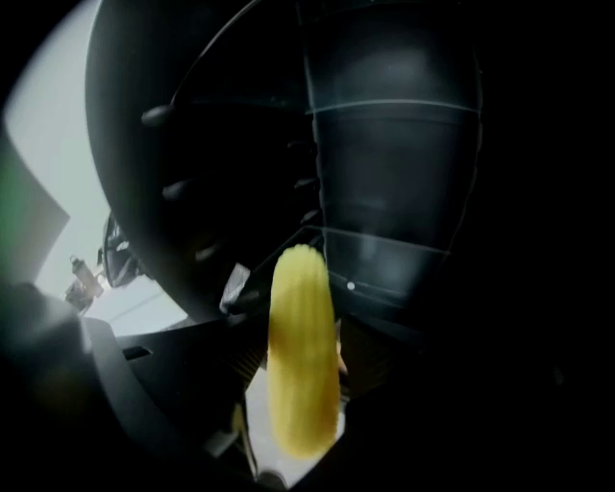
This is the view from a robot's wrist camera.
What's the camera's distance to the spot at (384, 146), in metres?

0.184

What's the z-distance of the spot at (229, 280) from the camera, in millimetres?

174

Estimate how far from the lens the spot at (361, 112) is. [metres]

0.170

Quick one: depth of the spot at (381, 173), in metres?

0.214

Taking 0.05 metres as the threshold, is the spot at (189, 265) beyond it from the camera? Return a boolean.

true

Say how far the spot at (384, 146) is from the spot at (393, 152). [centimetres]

1.6

